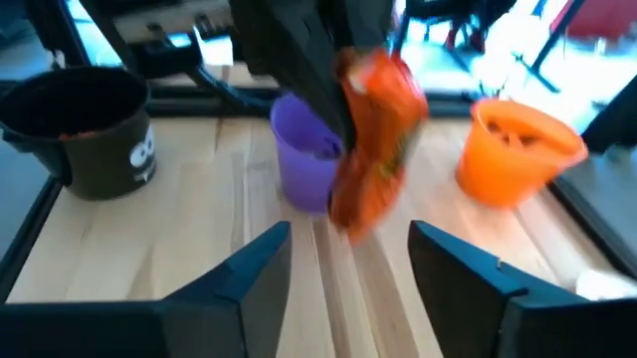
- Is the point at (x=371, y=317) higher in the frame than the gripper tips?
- No.
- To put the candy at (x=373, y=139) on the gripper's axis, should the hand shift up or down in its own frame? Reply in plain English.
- To aim directly at the candy at (x=373, y=139), the end effector must shift, in its own frame, up.
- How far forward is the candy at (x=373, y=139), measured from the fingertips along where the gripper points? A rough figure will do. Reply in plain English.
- To be level with the candy at (x=373, y=139), the gripper must still advance 2 centimetres.
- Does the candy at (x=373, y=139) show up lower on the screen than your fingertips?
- No.
